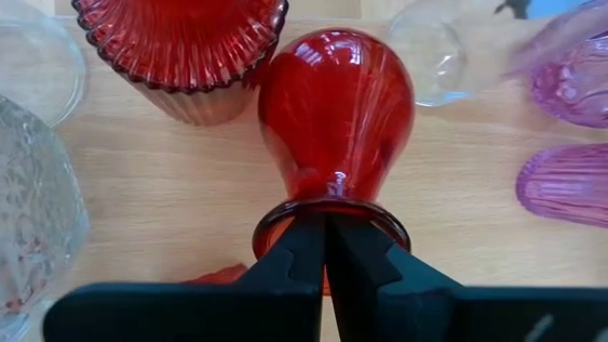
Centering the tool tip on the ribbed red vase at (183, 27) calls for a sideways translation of 1.5 inches to the left.
